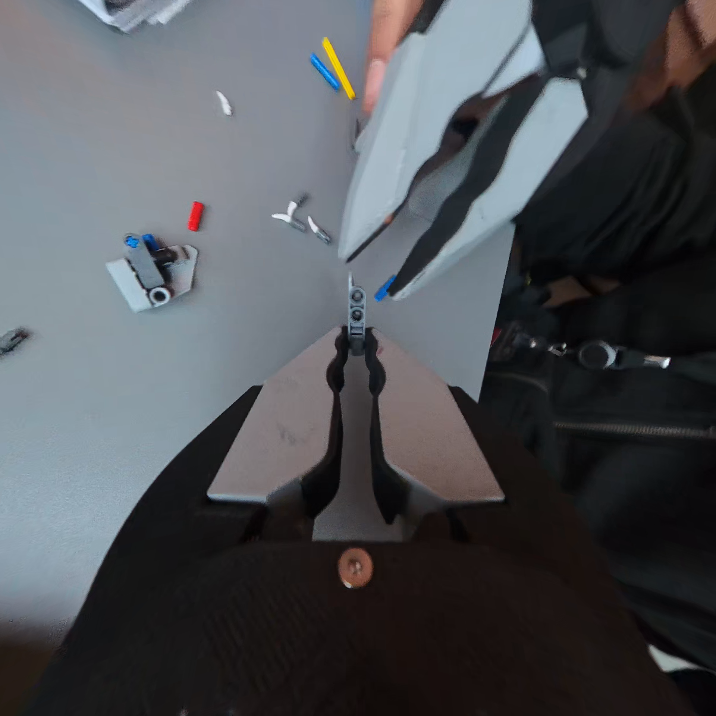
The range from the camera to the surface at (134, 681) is 0.039 m.
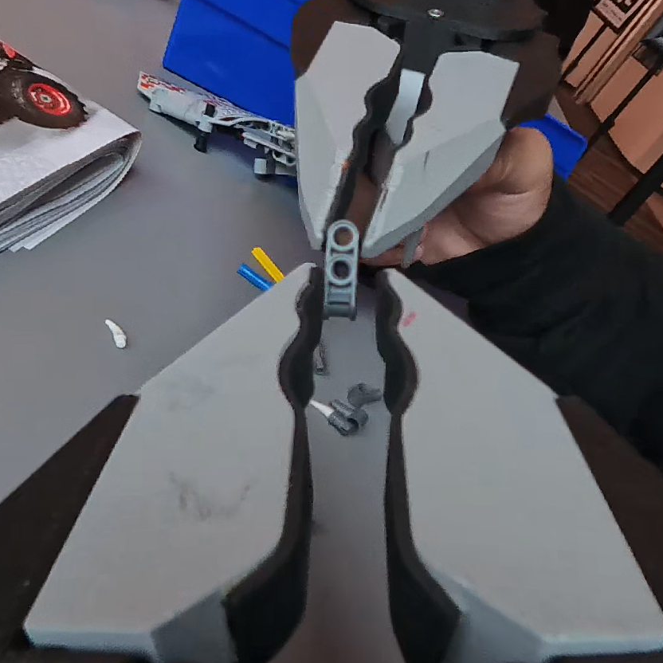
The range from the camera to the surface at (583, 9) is 2.931 m.
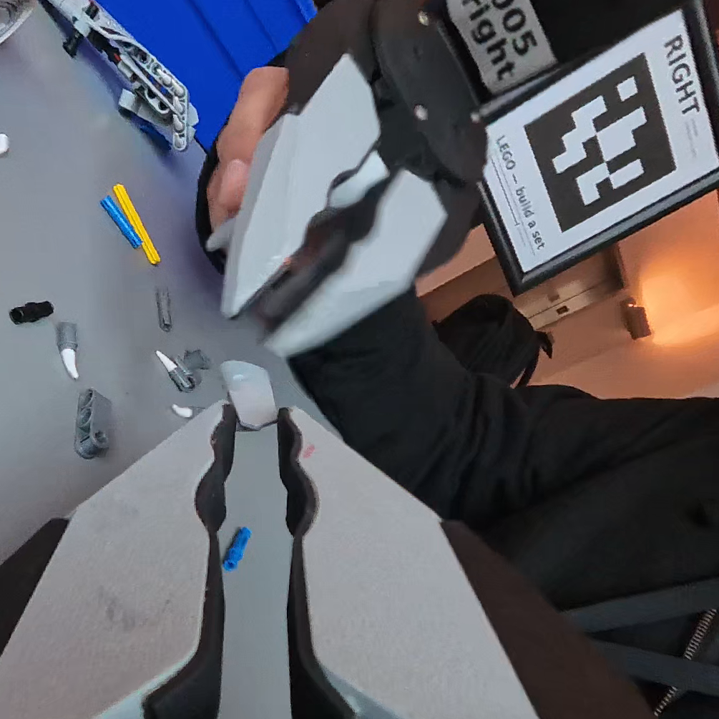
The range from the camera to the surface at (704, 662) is 0.344 m.
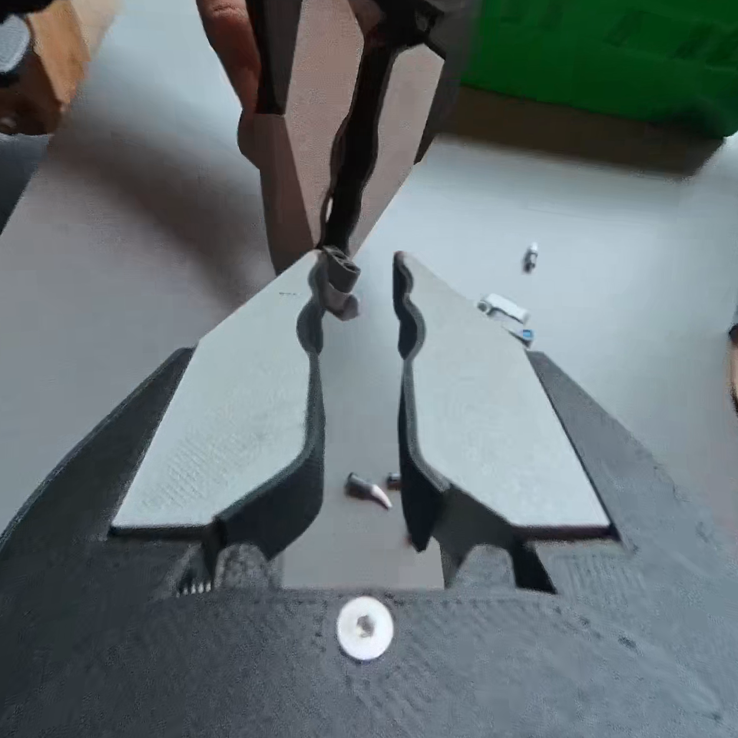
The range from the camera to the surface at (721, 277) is 0.284 m.
